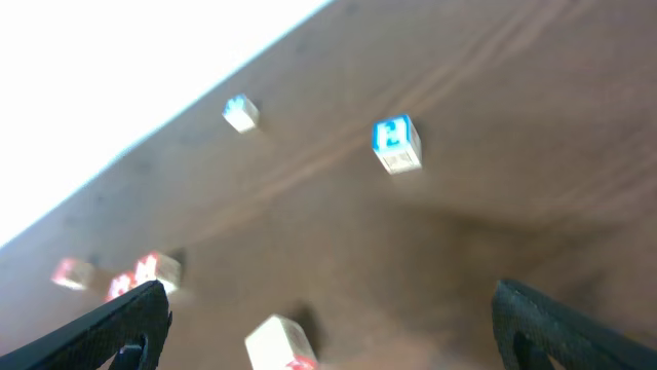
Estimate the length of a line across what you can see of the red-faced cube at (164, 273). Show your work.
True size ≈ 4.3 cm
Opposite edges: (137, 266), (179, 277)
Apparent size = √((179 - 137)² + (277 - 266)²) = 43 px
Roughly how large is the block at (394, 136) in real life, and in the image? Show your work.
True size ≈ 4.3 cm
Opposite edges: (390, 118), (403, 170)
Apparent size = √((403 - 390)² + (170 - 118)²) = 54 px
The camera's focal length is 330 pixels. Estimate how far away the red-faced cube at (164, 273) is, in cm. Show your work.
Distance = focal length × true size / apparent size = 330 × 4.3 / 43 = 33.0 cm
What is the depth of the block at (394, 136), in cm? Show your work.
Distance = focal length × true size / apparent size = 330 × 4.3 / 54 = 26.3 cm
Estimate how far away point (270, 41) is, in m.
0.60
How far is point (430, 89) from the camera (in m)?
0.31
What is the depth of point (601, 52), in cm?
24.0
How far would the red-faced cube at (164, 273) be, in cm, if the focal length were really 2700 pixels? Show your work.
Distance = focal length × true size / apparent size = 2700 × 4.3 / 43 = 270.0 cm
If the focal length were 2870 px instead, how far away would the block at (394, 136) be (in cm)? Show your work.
Distance = focal length × true size / apparent size = 2870 × 4.3 / 54 = 228.5 cm
